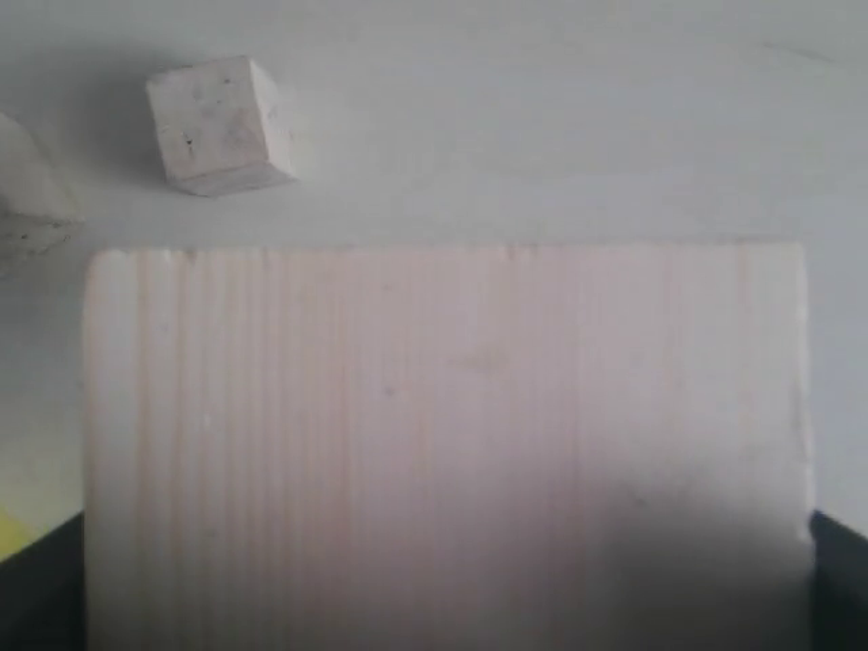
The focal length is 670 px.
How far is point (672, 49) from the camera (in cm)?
27.7
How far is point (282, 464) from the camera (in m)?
0.06
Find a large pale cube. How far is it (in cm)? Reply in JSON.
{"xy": [219, 111], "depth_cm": 24.7}
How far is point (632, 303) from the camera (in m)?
0.06
